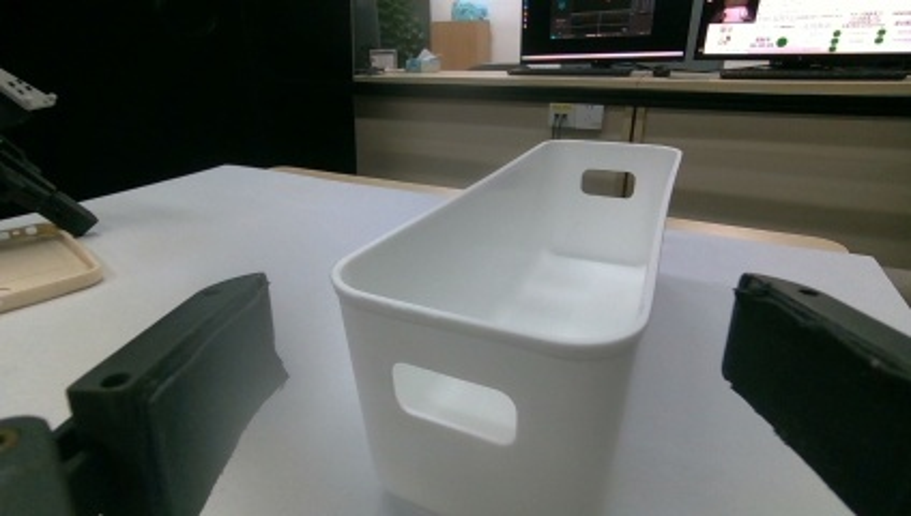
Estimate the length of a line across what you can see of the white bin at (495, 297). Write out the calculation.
Physical span ~ 8.6 cm
Edge pixels: (337, 287), (634, 346)
Span in pixels = sqrt((634 - 337)**2 + (346 - 287)**2) = 303 px
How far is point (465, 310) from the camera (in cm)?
26.3
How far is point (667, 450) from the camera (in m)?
0.208
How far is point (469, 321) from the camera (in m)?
0.124
